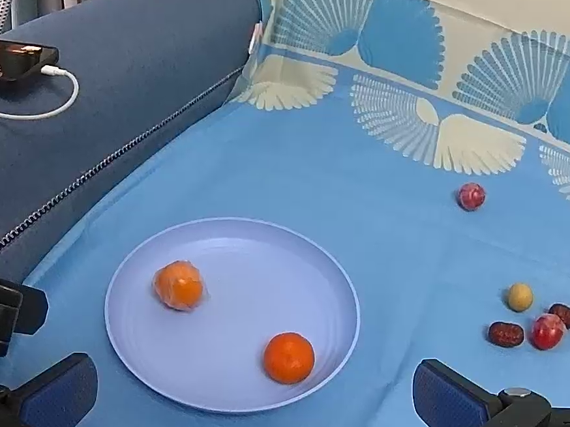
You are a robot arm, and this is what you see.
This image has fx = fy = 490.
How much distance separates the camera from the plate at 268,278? 41.5 cm, roughly.
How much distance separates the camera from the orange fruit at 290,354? 33.3 cm, roughly.
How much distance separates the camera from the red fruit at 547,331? 36.7 cm, roughly.
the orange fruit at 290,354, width My estimate is 3.6 cm.
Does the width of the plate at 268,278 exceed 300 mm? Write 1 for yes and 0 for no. 0
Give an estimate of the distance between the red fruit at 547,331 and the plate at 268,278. Looks like 25.3 cm.
